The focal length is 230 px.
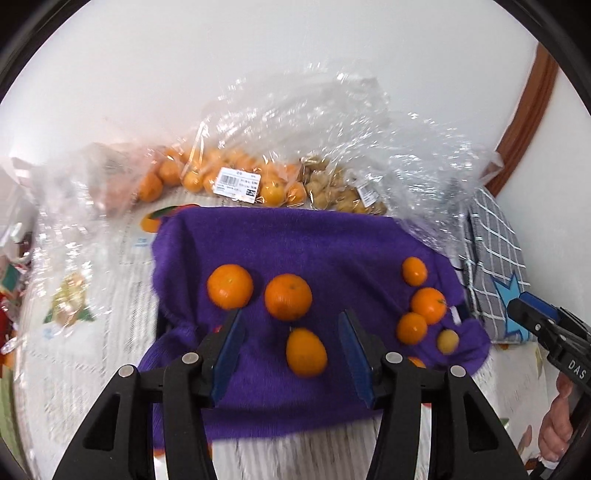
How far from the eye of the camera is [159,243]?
20.0cm

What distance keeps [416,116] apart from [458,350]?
29.0cm

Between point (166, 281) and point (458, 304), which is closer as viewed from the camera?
point (166, 281)

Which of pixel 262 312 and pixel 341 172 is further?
pixel 341 172

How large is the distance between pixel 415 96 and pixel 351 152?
20.6 cm

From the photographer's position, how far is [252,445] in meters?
0.137

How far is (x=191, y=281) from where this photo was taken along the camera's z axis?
0.198 meters

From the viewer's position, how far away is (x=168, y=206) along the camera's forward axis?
26.1 cm

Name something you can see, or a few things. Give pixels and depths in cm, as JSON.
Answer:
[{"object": "orange", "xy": [288, 296], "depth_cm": 18.9}, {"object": "purple towel", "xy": [296, 236], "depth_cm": 25.4}]

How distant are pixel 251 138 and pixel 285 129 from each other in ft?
0.160

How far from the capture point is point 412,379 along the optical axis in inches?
2.40

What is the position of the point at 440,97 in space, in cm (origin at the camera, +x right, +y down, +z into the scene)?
(28.6, -30.5, 28.3)

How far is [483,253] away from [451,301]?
139mm

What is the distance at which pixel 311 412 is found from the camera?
0.512 ft

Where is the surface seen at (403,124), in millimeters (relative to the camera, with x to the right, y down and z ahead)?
(143, -168, 229)

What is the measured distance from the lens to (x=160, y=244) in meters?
0.196

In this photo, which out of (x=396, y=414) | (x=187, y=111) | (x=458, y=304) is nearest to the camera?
(x=396, y=414)

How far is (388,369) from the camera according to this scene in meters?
0.069
